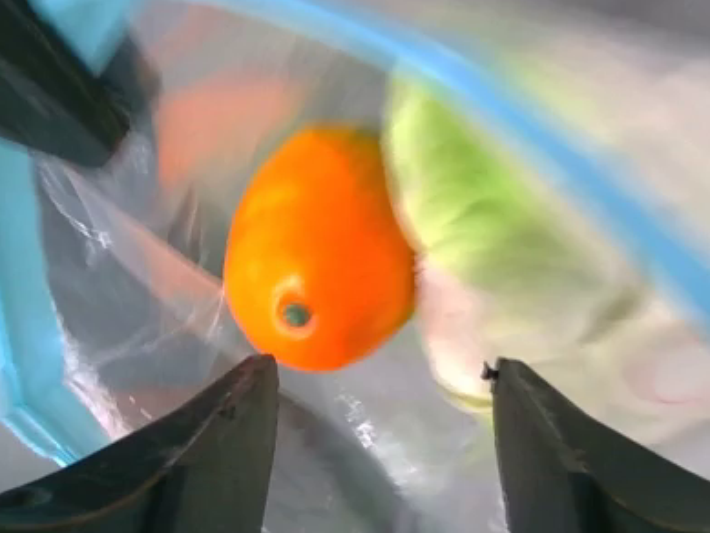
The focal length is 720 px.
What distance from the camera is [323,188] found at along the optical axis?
0.169m

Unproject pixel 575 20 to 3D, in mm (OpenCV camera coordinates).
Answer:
(95, -105, 304)

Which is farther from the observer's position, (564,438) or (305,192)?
(305,192)

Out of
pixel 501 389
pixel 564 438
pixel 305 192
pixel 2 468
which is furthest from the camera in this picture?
pixel 2 468

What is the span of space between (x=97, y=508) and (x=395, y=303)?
0.366ft

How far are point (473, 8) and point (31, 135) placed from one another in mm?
256

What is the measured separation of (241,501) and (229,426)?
0.016 m

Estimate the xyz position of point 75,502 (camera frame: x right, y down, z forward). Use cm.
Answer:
(-2.8, 2.4, 7.3)

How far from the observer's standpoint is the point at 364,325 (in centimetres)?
17.2

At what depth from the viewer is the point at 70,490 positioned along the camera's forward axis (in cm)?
7.8

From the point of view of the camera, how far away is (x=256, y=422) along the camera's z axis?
0.125 metres

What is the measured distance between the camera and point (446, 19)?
331mm

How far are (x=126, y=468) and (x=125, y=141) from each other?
0.054 m

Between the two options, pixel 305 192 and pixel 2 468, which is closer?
pixel 305 192

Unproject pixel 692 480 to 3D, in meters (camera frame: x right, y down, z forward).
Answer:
(0.040, 0.025, 0.081)

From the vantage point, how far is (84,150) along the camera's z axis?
11.3 cm

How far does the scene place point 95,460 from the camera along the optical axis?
91 mm

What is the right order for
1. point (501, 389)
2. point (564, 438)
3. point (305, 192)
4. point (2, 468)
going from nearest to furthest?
point (564, 438) → point (501, 389) → point (305, 192) → point (2, 468)

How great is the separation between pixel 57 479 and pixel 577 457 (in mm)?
63

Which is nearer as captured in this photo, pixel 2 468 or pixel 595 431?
pixel 595 431

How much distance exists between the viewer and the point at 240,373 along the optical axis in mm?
132

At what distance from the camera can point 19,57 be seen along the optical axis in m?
0.097
